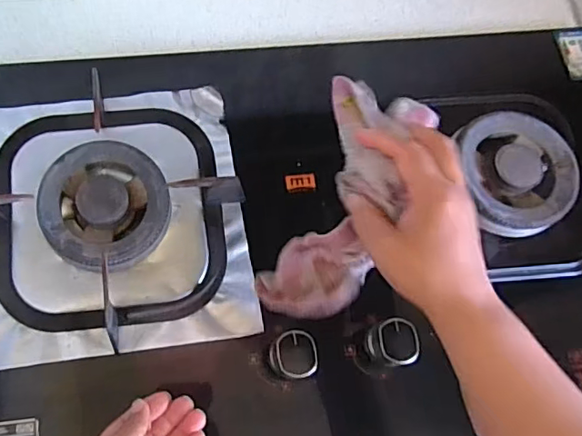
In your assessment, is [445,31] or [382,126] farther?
[445,31]

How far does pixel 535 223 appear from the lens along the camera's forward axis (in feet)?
1.99

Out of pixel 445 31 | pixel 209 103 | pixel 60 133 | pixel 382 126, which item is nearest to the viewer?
pixel 382 126

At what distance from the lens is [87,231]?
0.49m

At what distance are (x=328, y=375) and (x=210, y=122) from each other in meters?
0.36

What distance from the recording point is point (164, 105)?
0.59 m

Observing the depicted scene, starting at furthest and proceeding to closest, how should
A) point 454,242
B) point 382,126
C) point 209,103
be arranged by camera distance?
point 209,103 → point 382,126 → point 454,242

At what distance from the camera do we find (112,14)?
0.64 metres

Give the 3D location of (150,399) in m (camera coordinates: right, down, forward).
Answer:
(-0.120, 0.154, 0.441)

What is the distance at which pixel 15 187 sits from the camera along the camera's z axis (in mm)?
516

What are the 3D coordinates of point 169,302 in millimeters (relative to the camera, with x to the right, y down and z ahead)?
(-119, 81, 506)

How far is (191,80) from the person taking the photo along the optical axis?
611 millimetres

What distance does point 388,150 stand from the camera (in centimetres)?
40.8

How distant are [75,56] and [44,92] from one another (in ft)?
0.21

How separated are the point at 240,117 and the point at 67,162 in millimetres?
201

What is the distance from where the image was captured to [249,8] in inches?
26.83

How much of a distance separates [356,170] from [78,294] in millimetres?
284

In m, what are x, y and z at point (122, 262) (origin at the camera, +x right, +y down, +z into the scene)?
(-0.160, 0.042, 0.485)

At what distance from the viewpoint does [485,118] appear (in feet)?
2.03

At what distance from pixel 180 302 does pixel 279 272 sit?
0.14 metres

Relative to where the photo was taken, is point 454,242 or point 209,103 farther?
point 209,103

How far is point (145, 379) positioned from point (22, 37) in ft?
2.34

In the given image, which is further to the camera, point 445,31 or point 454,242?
point 445,31
